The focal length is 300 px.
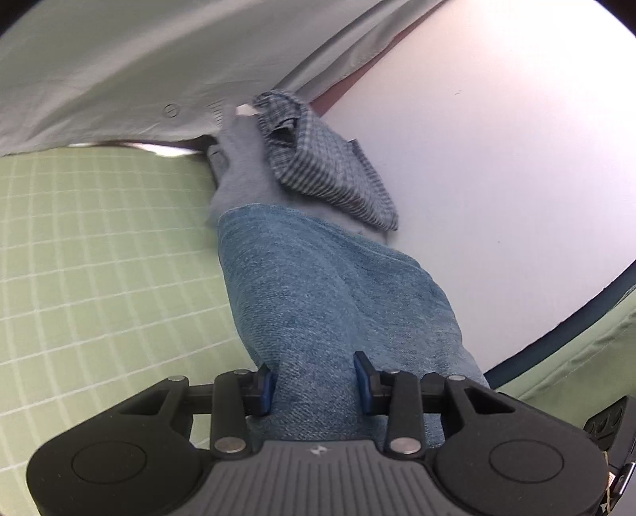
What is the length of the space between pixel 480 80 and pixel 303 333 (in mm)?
648

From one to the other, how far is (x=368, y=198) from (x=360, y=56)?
0.391 metres

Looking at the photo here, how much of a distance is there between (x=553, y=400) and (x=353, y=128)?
696 mm

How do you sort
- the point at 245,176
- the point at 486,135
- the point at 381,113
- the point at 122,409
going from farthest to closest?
1. the point at 381,113
2. the point at 486,135
3. the point at 245,176
4. the point at 122,409

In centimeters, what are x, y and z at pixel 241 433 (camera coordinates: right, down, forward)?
(-1.9, 3.5, 6.4)

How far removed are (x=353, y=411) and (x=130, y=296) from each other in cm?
26.9

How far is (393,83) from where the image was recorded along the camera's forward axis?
0.547 metres

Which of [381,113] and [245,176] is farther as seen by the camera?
[381,113]

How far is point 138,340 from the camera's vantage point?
0.251 m

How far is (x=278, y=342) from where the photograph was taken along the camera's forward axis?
0.387ft

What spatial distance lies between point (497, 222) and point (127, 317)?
1.957 feet

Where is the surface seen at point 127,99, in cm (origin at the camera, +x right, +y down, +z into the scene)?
(-33.2, -33.1, 35.7)

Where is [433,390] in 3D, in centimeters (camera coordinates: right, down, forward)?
(3.9, 3.5, 9.2)

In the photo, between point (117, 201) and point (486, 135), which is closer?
point (117, 201)

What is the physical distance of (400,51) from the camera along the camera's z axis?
0.519m

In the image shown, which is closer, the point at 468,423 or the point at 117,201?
the point at 468,423

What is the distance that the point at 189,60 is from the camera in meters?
0.362

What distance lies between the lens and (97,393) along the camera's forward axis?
0.192 metres

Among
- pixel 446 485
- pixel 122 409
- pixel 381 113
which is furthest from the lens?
pixel 381 113

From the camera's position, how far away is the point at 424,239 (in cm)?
57.1

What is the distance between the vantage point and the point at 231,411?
0.074m

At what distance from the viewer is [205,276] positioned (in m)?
0.359

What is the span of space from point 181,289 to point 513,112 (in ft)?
2.143
